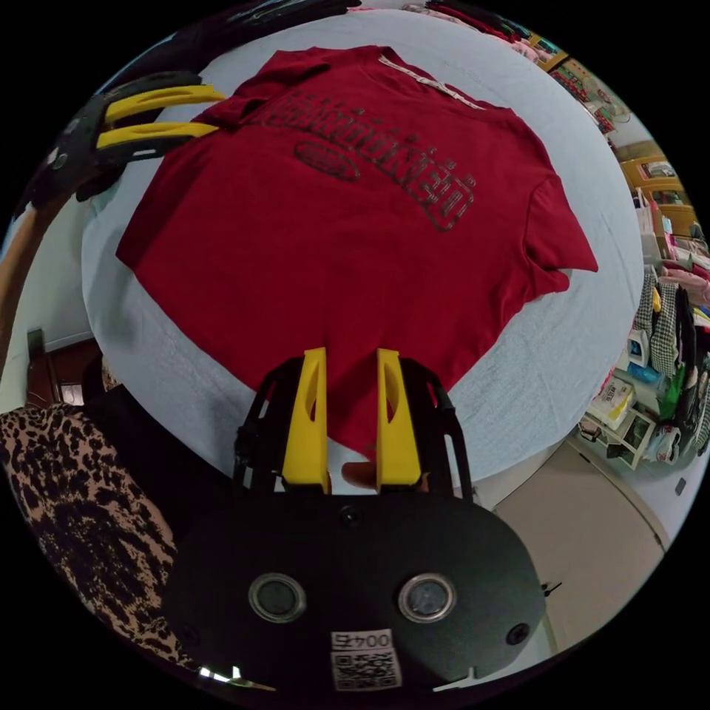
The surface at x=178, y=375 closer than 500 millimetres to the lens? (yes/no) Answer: yes
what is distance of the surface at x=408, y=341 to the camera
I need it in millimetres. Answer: ~257 millimetres
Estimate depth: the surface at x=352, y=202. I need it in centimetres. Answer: ~21.1 centimetres
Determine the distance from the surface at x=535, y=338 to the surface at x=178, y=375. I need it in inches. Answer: ~23.6 inches
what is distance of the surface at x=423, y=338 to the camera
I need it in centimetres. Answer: ~25.6 centimetres
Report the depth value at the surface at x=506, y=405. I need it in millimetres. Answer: ~293 millimetres
